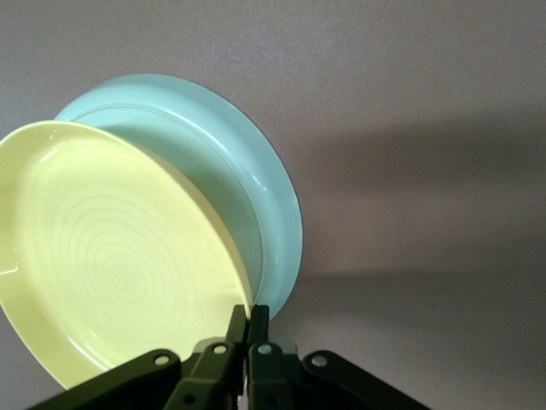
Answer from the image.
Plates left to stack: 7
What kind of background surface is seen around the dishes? A plain grey surface
What's the depth of the green plate @ x=247, y=188 in this frame (inches)? 6.9 inches
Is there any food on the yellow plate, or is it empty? The yellow plate is empty.
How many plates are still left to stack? There are 7 plates left to stack.
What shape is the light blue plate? The light blue plate is round.
